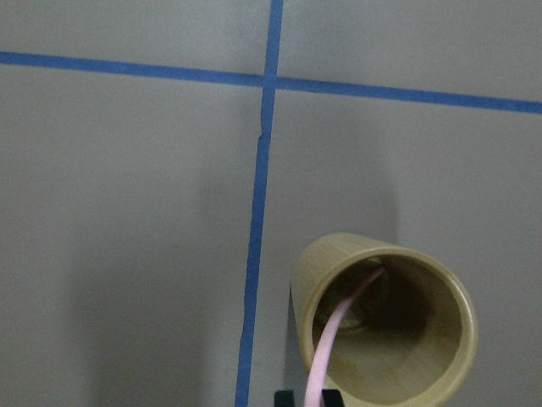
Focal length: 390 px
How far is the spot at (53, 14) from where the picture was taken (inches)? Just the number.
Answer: 12.2
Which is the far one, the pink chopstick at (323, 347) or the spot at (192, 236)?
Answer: spot at (192, 236)
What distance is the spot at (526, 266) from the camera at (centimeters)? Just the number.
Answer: 31.8
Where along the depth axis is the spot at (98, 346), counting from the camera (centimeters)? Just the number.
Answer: 30.3
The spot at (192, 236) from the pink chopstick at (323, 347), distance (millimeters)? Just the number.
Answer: 152
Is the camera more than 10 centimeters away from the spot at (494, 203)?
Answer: Yes.
